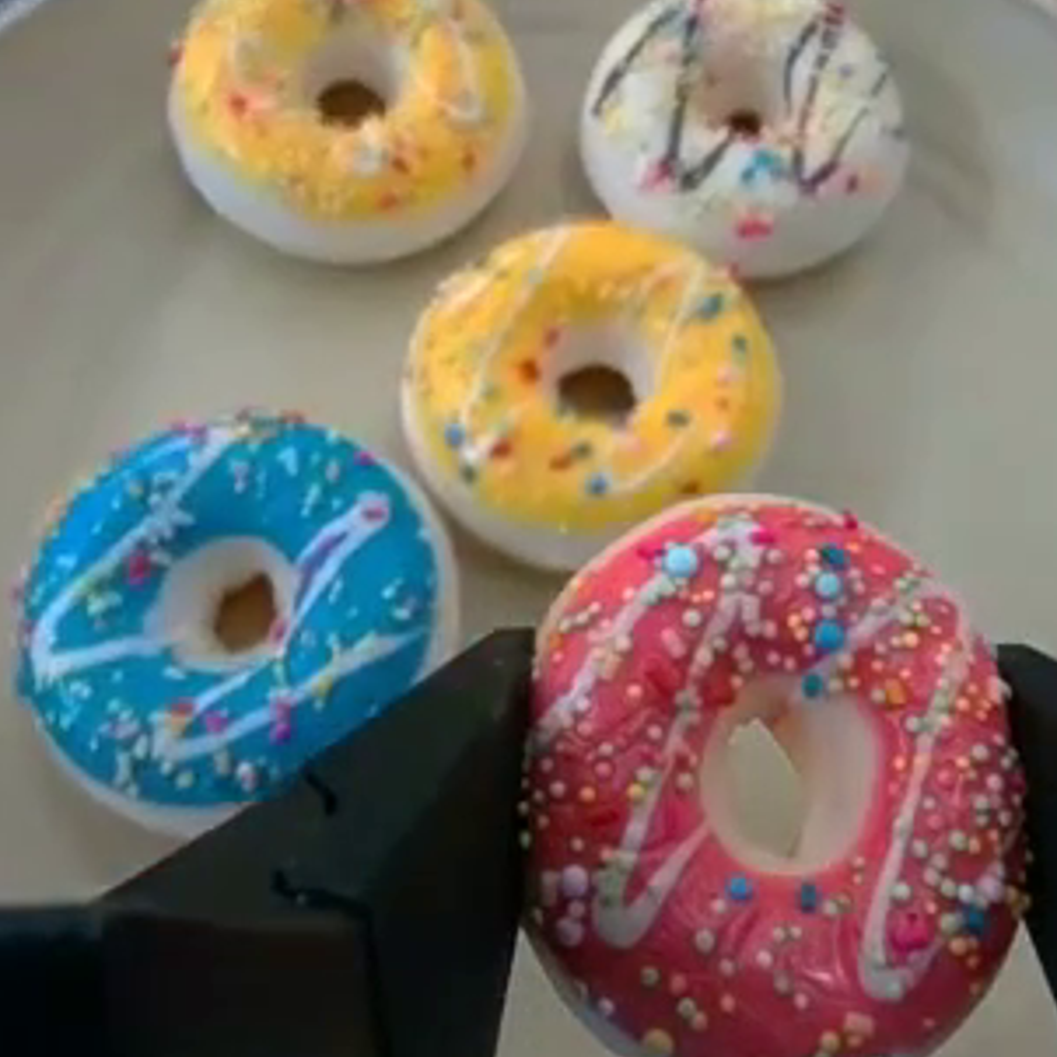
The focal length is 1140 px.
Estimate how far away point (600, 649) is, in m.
0.094
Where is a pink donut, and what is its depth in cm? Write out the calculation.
Location: (775, 971)
Opposite edges: (526, 799), (1020, 799)
Span in the image = 1020 − 526 = 494 px
True span ≈ 4.0 cm
Distance = focal length × true span ÷ span in the image = 1140 × 4.0 ÷ 494 = 9.2 cm
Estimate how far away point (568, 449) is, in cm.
14.2
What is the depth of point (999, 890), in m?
0.090
